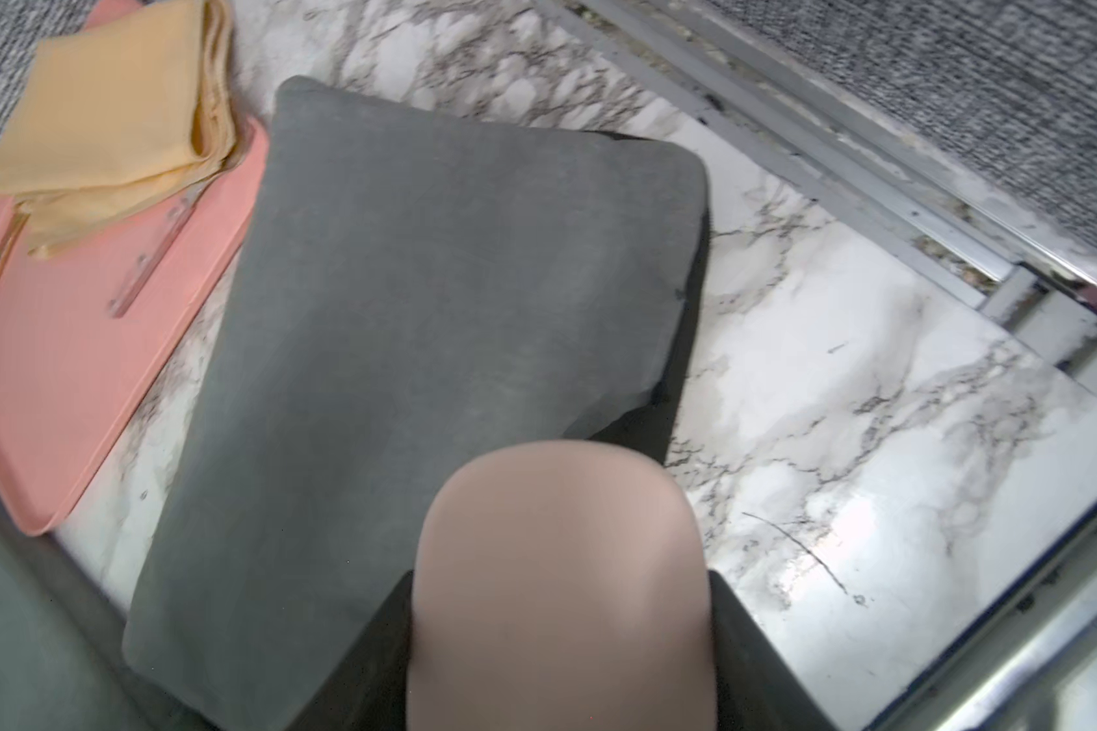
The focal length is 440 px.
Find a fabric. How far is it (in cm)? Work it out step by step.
Pixel: (121, 129)
Endpoints: (74, 33), (156, 201)
Size in the image = √((156 - 74)² + (201 - 33)²) = 187 px
True size ≈ 15.4 cm
Depth = focal length × true size / size in the image = 440 × 15.4 / 187 = 36.2 cm
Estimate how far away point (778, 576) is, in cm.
22.1
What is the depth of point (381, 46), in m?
0.32
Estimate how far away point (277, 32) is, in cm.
34.5
